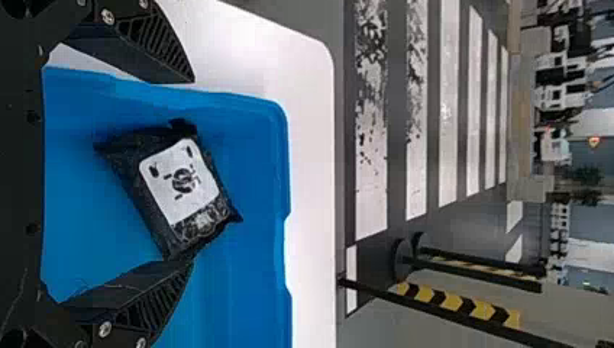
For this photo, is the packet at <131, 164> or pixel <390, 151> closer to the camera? The packet at <131, 164>.
